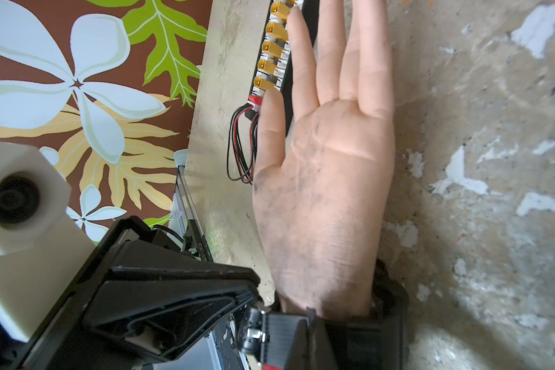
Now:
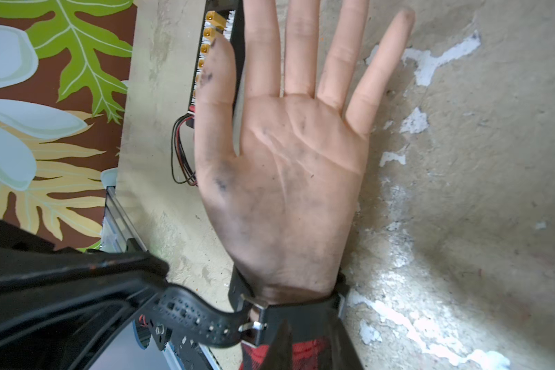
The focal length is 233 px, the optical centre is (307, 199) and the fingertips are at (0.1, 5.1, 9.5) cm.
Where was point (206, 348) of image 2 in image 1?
[243, 354]
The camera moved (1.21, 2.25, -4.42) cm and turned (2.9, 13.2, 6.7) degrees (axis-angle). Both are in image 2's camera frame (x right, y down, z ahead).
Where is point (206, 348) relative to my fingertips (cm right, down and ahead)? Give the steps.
In image 1: (243, 354)
Lens distortion: small
Without the rotation = (243, 354) rotated by (-2.9, -13.2, -6.7) degrees = (199, 397)
Shift in y = 397 − 348 = 49 px
Pixels from centre = 397 − 199 = 198 px
Depth = (focal length × move down − pixels from centre × move ahead) / shift = (233 × 2.25 − 198 × (-4.42)) / 49 = (524.25 − (-875.16)) / 49 = 1399.41 / 49 = 28.6 cm
Right of the camera ≈ -12.5 cm
Down from the camera ≈ 17.1 cm
From the fingertips = (right, down, depth) − fingertips = (-12.5, 17.1, 28.6) − (0.1, 5.1, 9.5) = (-12.6, 12.0, 19.1) cm
Would closing now pinch that exact spot? no
